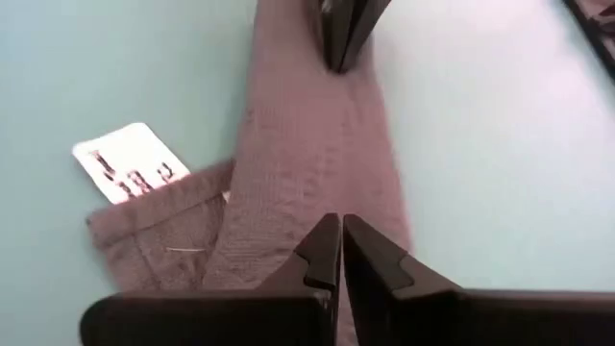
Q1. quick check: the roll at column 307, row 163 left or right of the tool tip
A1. The side of the gripper that the roll at column 307, row 163 is on is the left.

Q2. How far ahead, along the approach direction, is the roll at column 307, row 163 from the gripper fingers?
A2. Along where the gripper points, the separation between its tips and the roll at column 307, row 163 is 6.4 cm.

